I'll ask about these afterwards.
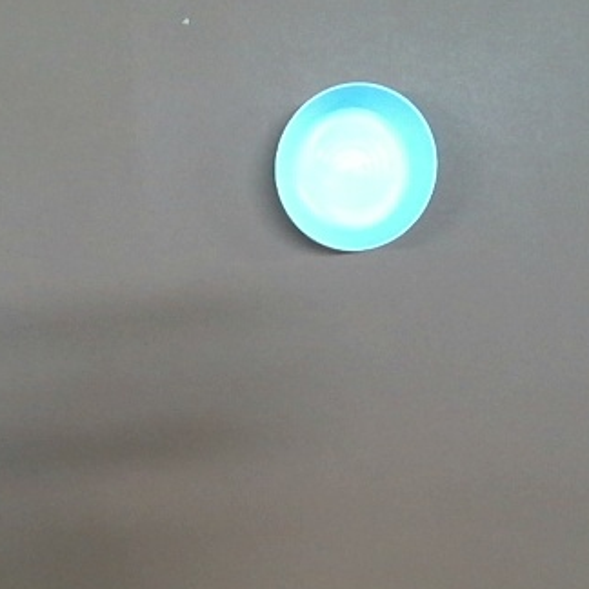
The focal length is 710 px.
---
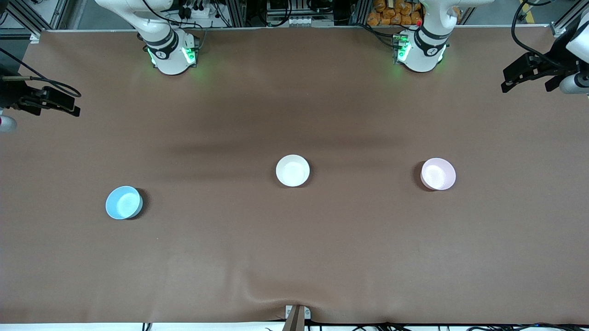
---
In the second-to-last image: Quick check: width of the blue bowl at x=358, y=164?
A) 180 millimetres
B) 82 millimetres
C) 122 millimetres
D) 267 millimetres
C
